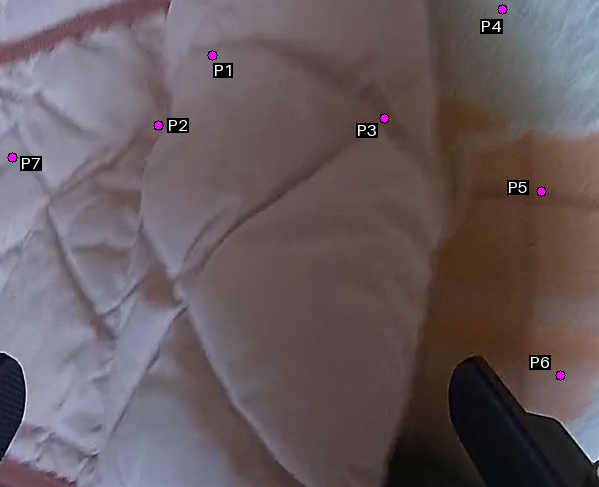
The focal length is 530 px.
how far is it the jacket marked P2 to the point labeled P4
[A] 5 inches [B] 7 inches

A

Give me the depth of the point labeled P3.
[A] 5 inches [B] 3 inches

A

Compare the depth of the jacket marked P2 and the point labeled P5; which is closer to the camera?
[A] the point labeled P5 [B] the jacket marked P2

A

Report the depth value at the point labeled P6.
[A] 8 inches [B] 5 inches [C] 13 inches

B

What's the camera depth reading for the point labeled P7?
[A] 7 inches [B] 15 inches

A

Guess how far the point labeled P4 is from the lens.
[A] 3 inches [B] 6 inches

B

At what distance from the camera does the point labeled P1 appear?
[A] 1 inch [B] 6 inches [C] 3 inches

B

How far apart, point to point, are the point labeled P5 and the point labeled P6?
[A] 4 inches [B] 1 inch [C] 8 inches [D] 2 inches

D

